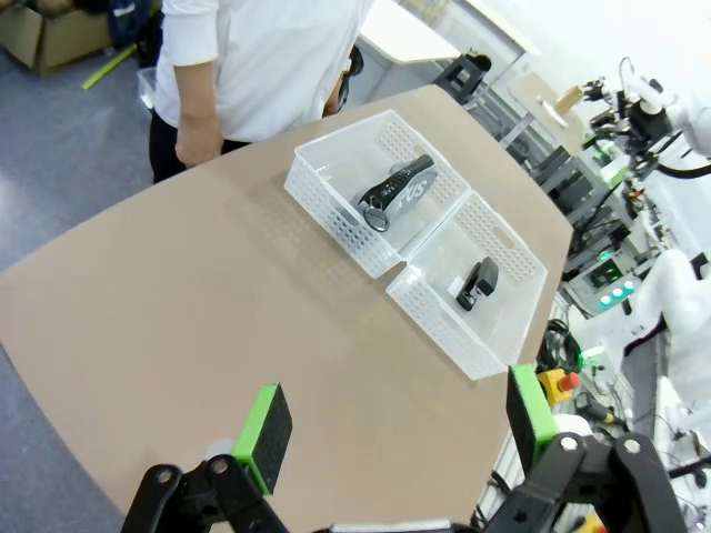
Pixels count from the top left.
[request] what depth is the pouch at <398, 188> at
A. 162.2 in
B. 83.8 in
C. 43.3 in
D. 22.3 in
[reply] D.
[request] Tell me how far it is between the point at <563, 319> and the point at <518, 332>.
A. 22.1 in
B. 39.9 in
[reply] A.
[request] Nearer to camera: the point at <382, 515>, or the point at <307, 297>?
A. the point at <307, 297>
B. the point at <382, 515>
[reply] B.
